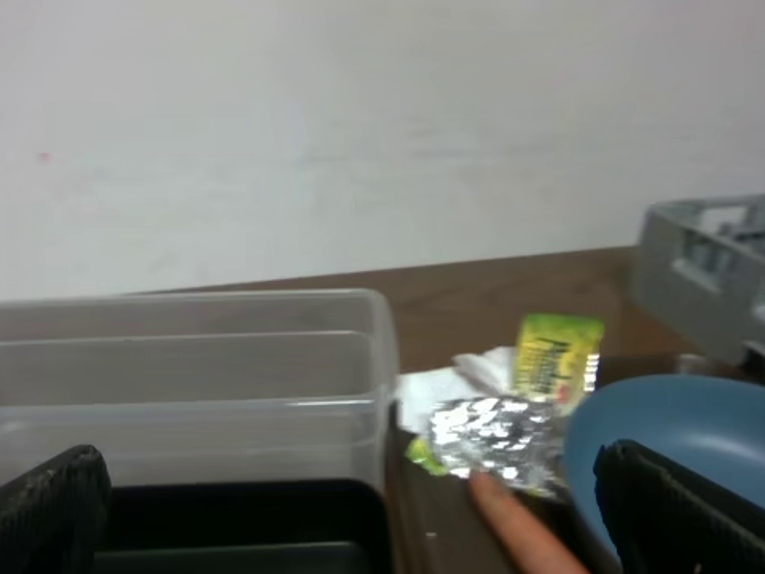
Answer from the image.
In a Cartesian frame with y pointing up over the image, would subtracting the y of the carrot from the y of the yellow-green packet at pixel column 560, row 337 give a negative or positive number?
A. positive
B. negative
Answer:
A.
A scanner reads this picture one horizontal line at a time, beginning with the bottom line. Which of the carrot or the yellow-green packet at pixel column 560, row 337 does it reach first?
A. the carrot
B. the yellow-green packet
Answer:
A.
